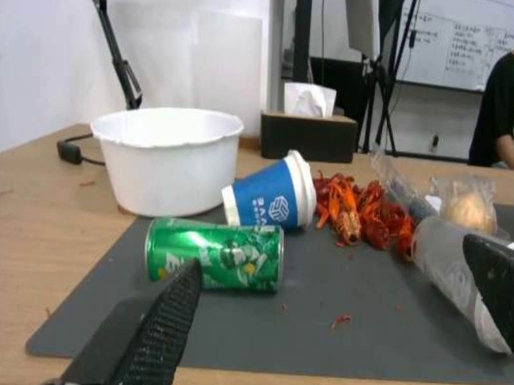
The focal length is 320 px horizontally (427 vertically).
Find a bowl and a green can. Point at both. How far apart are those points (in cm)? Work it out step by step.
Bowl: at (171, 157), depth ~ 42.0 cm
Green can: at (240, 257), depth ~ 32.8 cm
Difference in the image plane ~ 14.6 cm
Depth difference = 42.0 - 32.8 = 9.2 cm
Distance = sqrt(difference in the image plane**2 + depth difference**2) = sqrt(14.6**2 + 9.2**2) = 17.3 cm
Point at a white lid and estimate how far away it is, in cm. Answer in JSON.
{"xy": [232, 214], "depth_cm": 41.9}
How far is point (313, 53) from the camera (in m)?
2.58
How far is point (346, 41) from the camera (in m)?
2.51
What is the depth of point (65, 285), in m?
0.34
